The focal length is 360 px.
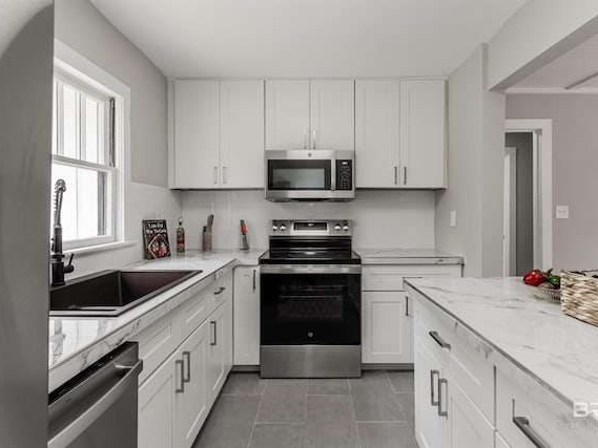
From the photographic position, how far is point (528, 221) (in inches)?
157

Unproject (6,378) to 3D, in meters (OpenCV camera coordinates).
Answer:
(-0.32, 0.17, 0.40)

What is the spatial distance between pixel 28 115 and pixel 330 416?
2.23 metres

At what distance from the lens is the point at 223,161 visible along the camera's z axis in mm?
3035

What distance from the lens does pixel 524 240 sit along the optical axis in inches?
157

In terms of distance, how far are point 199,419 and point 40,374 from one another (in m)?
1.66

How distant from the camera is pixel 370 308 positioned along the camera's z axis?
9.02ft

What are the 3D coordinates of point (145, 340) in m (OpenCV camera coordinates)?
(-0.54, 0.41, 1.28)

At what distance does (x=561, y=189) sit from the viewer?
3264 millimetres

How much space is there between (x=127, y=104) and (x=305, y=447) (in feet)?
7.57

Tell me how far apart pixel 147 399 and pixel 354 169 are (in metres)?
2.15

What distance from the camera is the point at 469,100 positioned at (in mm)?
2565

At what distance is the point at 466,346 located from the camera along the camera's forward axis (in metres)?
1.10

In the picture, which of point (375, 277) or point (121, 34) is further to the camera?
point (375, 277)

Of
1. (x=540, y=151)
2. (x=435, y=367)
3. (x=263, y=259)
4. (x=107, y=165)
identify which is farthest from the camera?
(x=540, y=151)

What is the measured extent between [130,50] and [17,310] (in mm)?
2475

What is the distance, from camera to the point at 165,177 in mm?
3002

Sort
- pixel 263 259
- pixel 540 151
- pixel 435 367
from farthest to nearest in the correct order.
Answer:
1. pixel 540 151
2. pixel 263 259
3. pixel 435 367

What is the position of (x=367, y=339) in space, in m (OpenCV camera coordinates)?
(0.53, 0.89, 2.74)

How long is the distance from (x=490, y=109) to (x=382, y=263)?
1.30 meters

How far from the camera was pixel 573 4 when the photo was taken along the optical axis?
157 cm

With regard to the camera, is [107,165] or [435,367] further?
[107,165]
